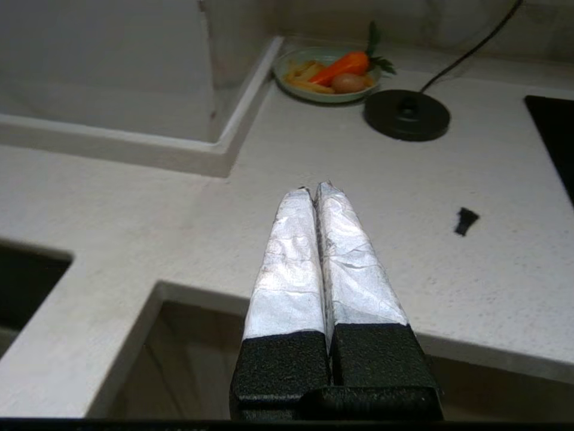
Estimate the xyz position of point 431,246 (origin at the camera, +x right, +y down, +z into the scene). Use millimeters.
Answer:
(166, 35, 450)

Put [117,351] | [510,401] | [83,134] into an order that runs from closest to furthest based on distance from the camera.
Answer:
[117,351]
[510,401]
[83,134]

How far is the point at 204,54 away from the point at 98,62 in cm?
13.2

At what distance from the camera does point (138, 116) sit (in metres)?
0.492

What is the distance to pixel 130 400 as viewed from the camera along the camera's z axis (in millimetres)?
402

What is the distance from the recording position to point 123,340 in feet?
1.153

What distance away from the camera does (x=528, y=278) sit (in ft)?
1.391

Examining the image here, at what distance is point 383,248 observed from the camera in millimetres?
445

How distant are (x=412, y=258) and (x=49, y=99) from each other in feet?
1.620

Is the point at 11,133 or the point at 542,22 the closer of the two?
the point at 11,133

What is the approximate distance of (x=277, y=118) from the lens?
2.076ft

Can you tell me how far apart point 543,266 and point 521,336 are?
105 mm

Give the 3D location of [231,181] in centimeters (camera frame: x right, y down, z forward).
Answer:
(-7.4, -4.6, 51.5)

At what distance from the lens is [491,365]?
382mm

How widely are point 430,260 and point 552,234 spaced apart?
166mm

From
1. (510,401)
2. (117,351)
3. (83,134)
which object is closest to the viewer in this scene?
(117,351)

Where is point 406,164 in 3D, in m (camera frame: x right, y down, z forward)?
(0.171, -0.073, 0.559)

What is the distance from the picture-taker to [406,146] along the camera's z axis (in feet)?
1.940

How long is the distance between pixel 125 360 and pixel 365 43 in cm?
69.1

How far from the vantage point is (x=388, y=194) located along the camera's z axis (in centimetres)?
51.1

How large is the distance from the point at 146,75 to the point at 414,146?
0.385 m

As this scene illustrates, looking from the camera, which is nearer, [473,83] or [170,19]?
[170,19]

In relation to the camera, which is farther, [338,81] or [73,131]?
[338,81]
